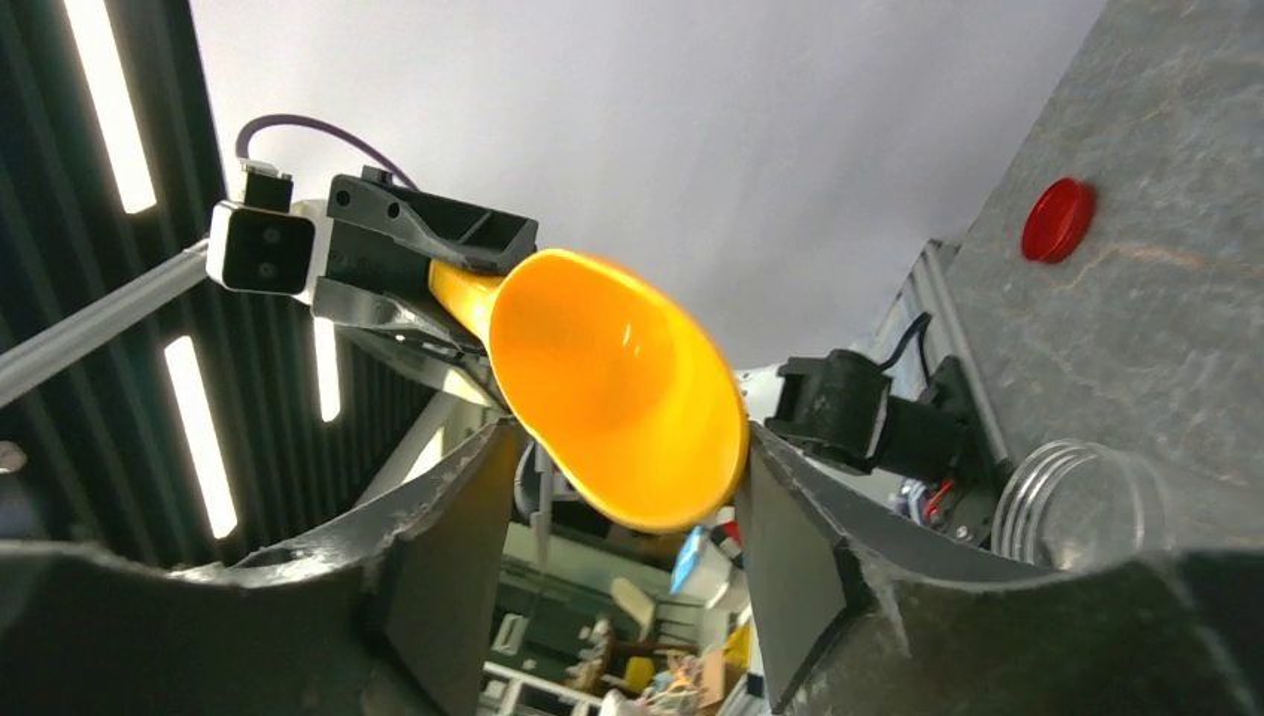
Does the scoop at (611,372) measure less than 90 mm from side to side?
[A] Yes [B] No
A
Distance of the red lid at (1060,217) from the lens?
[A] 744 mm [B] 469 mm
B
